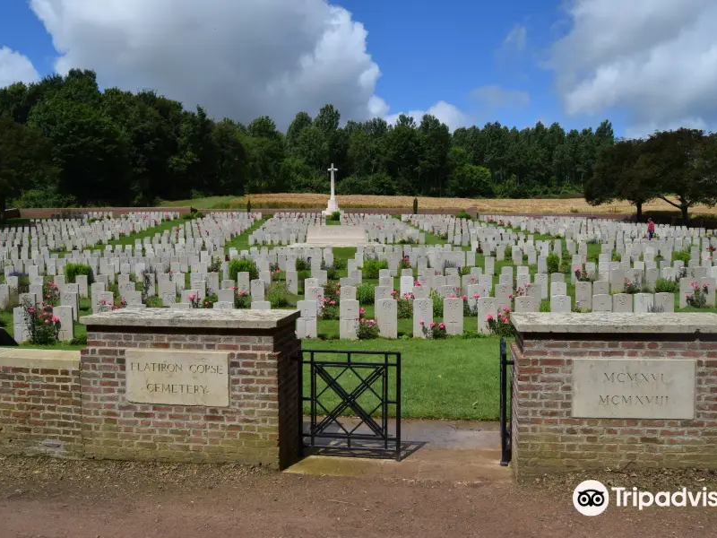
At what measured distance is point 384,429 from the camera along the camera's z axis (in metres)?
5.51

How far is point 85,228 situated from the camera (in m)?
35.2

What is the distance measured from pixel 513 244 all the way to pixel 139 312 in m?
21.3

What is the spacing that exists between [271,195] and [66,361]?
61119mm

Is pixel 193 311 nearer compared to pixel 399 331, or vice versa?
pixel 193 311

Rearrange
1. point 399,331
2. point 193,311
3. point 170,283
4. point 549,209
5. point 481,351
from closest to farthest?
point 193,311, point 481,351, point 399,331, point 170,283, point 549,209

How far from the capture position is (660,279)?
15.2 m

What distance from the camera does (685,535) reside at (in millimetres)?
3895

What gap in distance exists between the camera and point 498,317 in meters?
11.0

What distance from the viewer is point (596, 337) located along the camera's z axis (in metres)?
4.64

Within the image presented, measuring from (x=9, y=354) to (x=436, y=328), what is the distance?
6706mm

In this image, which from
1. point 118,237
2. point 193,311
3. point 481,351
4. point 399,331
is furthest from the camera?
point 118,237

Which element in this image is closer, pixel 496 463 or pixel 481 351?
pixel 496 463

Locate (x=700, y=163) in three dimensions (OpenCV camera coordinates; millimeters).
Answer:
(18964, -5840, 36080)

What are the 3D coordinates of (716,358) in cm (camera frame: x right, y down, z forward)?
(252, 63, 458)

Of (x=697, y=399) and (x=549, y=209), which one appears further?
(x=549, y=209)

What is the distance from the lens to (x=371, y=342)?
1036 centimetres

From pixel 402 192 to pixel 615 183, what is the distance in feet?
119

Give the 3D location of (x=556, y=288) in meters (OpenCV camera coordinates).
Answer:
(3.75, 0.37, 12.39)

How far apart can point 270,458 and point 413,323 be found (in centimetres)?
609

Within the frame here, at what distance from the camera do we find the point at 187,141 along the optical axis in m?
69.9

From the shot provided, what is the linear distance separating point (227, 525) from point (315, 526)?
1.86 ft

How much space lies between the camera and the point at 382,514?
4326 mm
